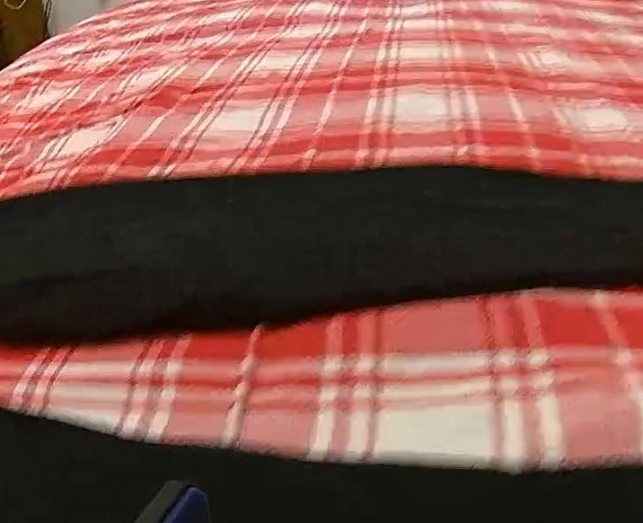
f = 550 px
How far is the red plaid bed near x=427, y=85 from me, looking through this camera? 48.8 cm.
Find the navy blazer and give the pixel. The camera can't see the navy blazer from here.
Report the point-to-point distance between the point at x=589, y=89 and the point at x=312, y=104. 26.5 cm.
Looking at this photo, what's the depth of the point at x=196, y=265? 27.8 cm.
